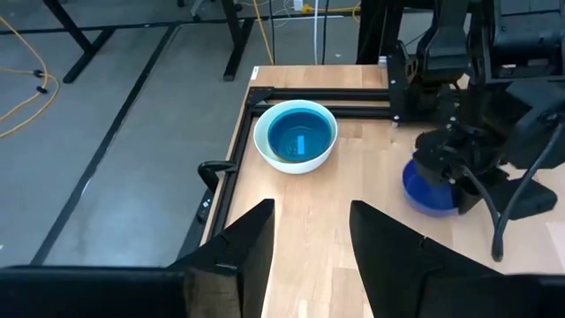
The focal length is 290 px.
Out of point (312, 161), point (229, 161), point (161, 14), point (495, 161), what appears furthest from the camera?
point (161, 14)

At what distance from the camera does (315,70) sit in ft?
2.348

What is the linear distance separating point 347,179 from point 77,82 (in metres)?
2.523

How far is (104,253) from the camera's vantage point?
141.5cm

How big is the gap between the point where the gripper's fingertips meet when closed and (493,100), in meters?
0.303

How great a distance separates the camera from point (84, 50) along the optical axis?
236.4cm

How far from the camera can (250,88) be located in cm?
68.7

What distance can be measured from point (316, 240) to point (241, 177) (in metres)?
0.191

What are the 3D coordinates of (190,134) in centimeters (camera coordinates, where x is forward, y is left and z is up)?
(178.1, 59.2, 17.0)

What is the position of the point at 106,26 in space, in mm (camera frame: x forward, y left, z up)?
(2643, 1671, 1262)

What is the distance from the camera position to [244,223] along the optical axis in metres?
0.081

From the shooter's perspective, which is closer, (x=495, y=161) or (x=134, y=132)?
(x=495, y=161)

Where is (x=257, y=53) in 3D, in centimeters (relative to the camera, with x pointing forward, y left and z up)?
(214.6, 20.9, 81.6)

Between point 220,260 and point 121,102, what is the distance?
91.69 inches

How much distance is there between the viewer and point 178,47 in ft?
7.632

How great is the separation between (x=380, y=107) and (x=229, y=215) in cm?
37.9

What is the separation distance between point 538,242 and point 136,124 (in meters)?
2.036

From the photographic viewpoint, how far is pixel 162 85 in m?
2.084

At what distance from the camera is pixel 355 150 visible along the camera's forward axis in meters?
0.567

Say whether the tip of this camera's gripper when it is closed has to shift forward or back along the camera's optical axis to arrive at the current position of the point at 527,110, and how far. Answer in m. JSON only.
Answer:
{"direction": "forward", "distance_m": 0.159}

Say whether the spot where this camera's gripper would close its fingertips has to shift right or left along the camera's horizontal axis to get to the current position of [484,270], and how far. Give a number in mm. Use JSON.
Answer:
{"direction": "right", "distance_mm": 32}

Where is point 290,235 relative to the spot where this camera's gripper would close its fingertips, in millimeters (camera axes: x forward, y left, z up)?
(378, 2, -106)

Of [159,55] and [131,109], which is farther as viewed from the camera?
[159,55]

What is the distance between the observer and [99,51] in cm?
243.0

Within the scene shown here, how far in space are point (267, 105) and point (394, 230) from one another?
1.944ft

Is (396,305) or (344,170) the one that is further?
(344,170)

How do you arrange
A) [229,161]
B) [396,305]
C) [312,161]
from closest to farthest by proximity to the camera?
1. [396,305]
2. [312,161]
3. [229,161]
